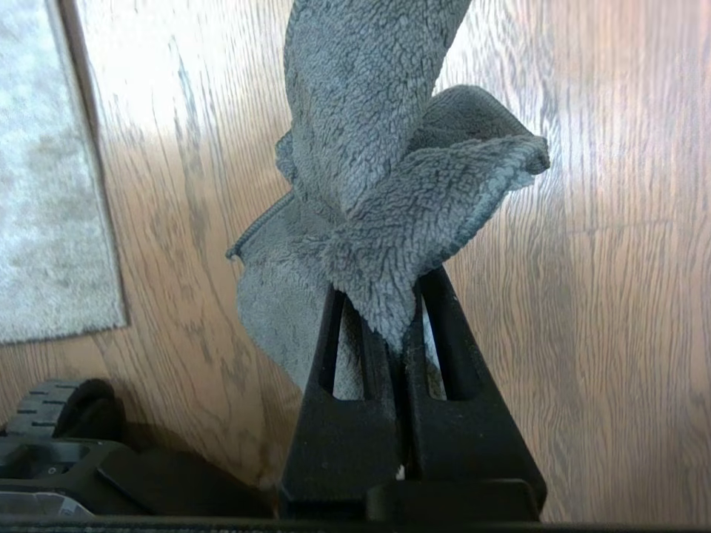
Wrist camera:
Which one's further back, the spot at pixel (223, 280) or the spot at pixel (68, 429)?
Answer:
the spot at pixel (223, 280)
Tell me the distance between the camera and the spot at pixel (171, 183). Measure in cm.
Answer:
54.2 centimeters
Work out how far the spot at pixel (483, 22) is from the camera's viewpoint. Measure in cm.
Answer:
52.3 centimeters
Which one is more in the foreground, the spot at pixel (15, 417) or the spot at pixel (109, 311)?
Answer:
the spot at pixel (15, 417)
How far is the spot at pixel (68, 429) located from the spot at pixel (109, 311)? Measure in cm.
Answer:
13.9 centimeters
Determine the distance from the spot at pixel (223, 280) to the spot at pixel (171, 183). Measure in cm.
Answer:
12.6 centimeters
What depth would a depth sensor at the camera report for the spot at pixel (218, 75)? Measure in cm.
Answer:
52.5 centimeters
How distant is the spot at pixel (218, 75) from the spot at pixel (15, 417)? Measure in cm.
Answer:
41.6 centimeters
